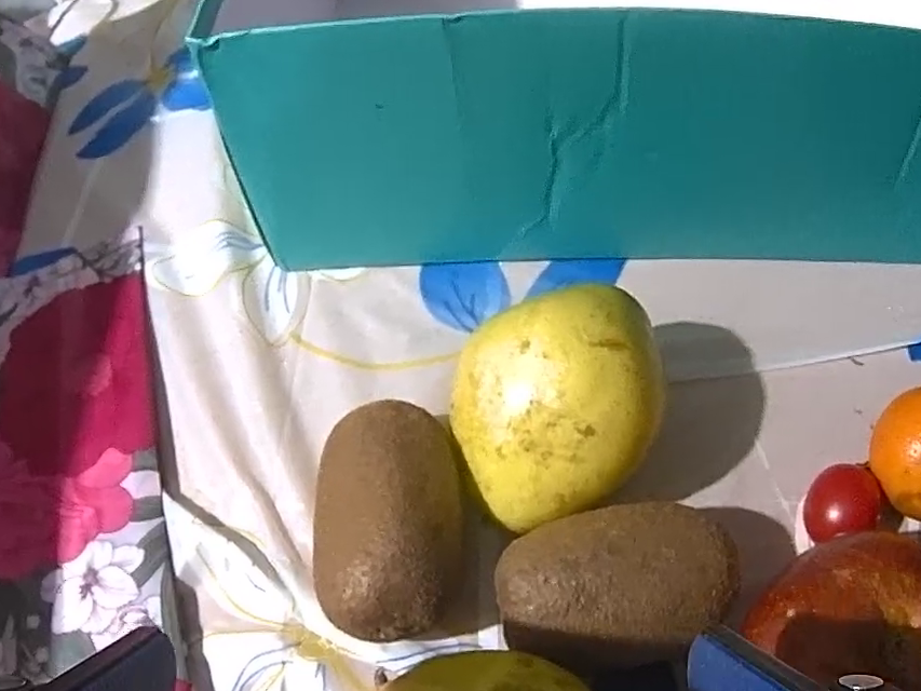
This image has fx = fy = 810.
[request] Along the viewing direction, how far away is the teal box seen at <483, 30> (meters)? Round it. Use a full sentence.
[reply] Seen from the camera, the teal box seen at <483, 30> lies at a depth of 0.21 meters.
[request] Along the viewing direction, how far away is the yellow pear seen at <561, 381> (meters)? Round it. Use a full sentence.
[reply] Seen from the camera, the yellow pear seen at <561, 381> lies at a depth of 0.21 meters.
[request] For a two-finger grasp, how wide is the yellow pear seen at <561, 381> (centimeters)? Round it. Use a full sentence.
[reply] The real-world width of the yellow pear seen at <561, 381> is close to 6 centimeters.
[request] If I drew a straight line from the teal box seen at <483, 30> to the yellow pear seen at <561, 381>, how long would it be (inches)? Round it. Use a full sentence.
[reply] The vector from the teal box seen at <483, 30> to the yellow pear seen at <561, 381> has a length of 4 inches.
